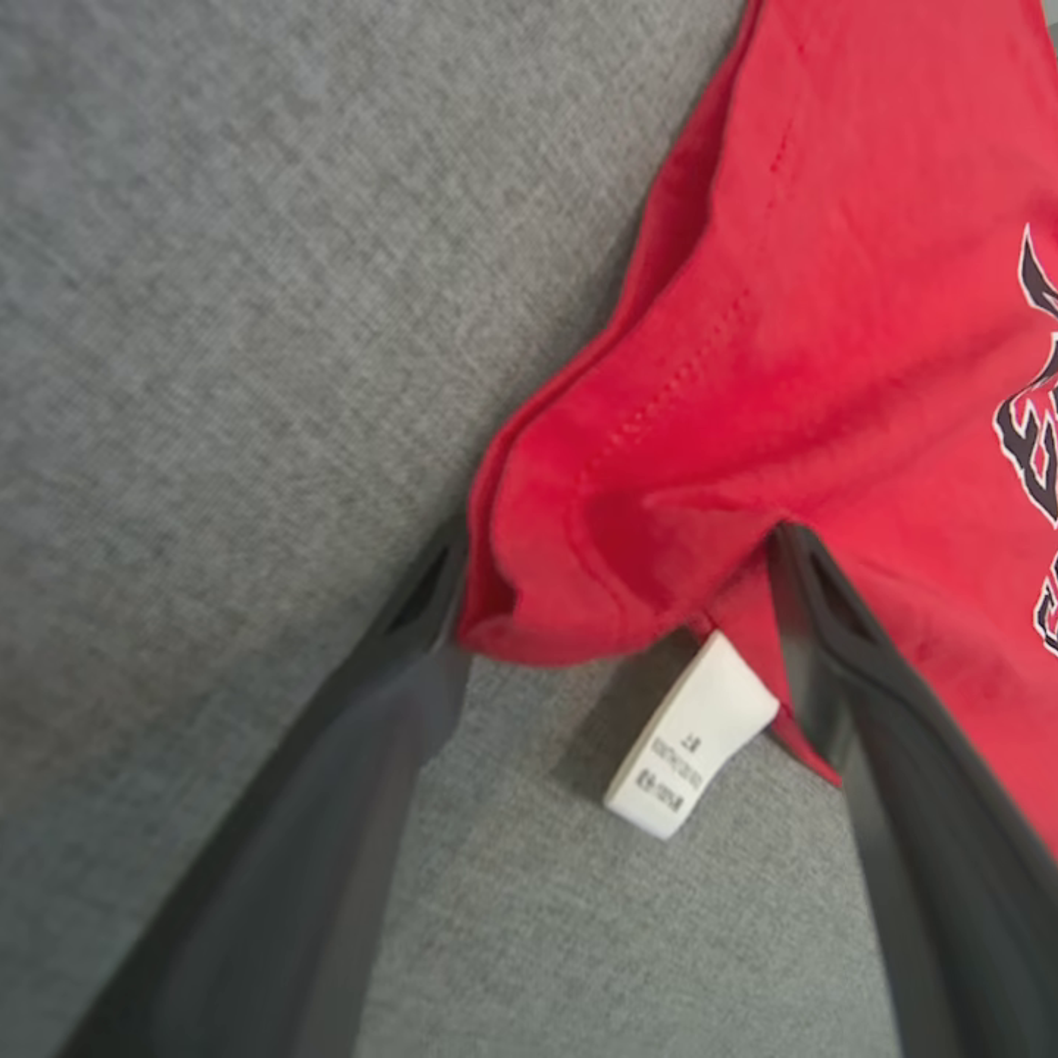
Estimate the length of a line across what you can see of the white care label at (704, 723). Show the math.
Actual size: about 3.5 cm
Opposite edges: (626, 821), (749, 667)
Size in pixels = sqrt((749 - 626)^2 + (821 - 667)^2) = 197 px
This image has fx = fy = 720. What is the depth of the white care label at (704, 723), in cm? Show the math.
Distance from the camera = focal length * actual size / size in pixels = 720 * 3.5 / 197 = 12.8 cm
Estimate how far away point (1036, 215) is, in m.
0.24
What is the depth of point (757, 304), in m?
0.12
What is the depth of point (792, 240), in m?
0.13
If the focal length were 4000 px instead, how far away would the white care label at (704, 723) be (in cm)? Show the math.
Distance from the camera = focal length * actual size / size in pixels = 4000 * 3.5 / 197 = 71.1 cm
